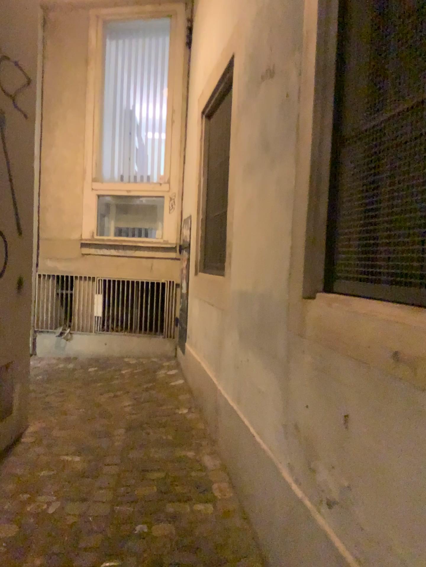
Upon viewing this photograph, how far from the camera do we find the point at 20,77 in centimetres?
253

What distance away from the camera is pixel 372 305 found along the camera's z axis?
1145 millimetres

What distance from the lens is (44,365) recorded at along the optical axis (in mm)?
4441

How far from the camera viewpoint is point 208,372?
9.79ft

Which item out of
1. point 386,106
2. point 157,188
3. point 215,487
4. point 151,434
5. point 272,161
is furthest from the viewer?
point 157,188

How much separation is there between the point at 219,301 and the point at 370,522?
1.79 meters

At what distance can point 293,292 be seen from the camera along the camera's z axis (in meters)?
1.60

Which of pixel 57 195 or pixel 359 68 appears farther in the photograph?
pixel 57 195

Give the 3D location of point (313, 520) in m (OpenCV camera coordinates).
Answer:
(0.29, 0.69, 1.34)

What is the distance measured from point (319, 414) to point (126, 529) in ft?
3.56

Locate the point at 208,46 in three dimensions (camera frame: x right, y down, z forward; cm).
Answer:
(-2, -156, 317)

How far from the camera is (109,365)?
4445 millimetres

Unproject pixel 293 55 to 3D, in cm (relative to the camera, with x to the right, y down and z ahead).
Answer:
(28, -78, 166)

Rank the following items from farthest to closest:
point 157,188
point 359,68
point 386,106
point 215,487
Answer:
point 157,188 > point 215,487 > point 359,68 > point 386,106

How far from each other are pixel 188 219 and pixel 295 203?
251 centimetres

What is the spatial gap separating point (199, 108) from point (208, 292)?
4.31 ft

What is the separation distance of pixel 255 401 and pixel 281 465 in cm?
41

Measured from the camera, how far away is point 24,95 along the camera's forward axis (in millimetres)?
2562

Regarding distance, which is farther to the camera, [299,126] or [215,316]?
[215,316]

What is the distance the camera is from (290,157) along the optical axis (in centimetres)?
165

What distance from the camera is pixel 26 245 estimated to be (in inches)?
102

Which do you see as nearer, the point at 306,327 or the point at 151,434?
the point at 306,327

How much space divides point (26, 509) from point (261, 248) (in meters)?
1.51
